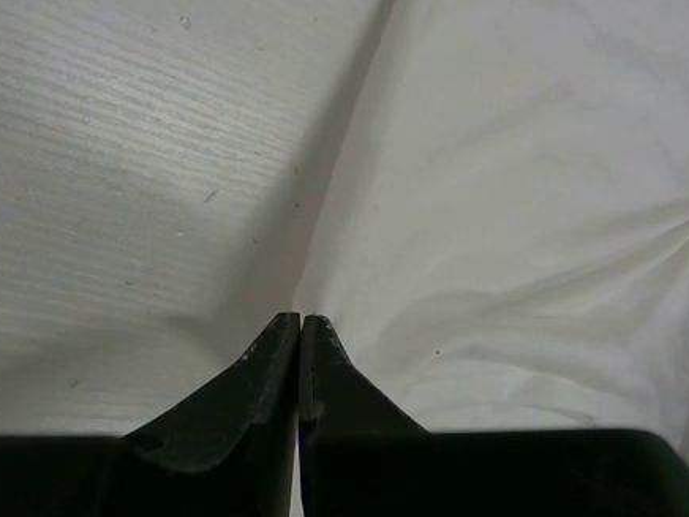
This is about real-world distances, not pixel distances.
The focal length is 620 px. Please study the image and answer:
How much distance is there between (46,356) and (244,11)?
104 millimetres

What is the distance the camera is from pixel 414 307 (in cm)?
22.6

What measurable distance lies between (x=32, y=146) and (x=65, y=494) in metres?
0.126

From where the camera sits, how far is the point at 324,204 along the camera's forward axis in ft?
0.633

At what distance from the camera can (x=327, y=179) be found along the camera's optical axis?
0.193 m

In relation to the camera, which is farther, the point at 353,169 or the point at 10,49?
the point at 353,169

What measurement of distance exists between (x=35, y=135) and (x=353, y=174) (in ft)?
0.314

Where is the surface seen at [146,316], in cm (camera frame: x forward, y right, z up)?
(16.0, -5.2, -1.5)

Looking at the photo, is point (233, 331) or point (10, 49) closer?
point (10, 49)

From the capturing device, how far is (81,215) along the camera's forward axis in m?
0.146

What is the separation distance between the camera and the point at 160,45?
15.3 centimetres

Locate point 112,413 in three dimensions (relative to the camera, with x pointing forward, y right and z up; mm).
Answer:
(157, -60, -40)

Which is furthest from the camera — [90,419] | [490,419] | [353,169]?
[490,419]

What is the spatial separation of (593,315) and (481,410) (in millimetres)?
89

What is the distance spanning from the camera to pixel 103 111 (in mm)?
147

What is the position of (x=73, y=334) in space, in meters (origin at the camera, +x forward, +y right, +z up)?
(0.148, -0.067, -0.019)

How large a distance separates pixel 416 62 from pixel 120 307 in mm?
127

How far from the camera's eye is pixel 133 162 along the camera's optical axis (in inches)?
6.01

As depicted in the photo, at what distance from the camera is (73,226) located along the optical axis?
14.5 centimetres

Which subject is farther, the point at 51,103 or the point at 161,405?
the point at 161,405

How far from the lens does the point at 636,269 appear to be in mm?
333

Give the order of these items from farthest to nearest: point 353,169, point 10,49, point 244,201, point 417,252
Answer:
point 417,252, point 353,169, point 244,201, point 10,49

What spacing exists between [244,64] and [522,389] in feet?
0.616
